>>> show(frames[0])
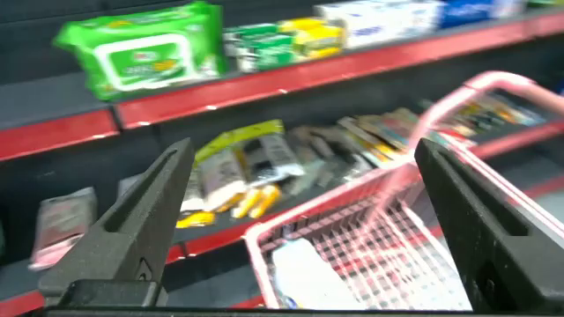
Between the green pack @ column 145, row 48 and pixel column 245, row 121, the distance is 0.485m.
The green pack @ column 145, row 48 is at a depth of 0.387m.
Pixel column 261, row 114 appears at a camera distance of 0.865m.
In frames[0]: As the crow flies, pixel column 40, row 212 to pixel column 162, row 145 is 0.364m.
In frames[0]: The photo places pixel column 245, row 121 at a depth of 0.864m.
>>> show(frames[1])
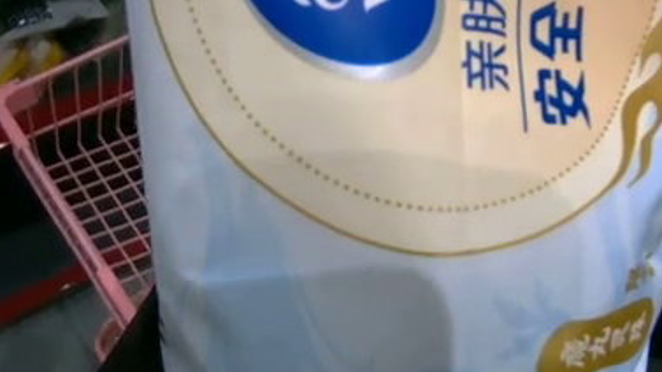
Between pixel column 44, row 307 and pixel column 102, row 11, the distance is 0.615m.
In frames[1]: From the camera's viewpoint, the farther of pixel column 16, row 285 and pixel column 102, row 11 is pixel column 16, row 285.
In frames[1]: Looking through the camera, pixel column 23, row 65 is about 0.796m away.
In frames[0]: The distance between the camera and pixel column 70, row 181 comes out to 0.816m.
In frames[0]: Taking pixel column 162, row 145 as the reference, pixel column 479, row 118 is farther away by 0.140m.
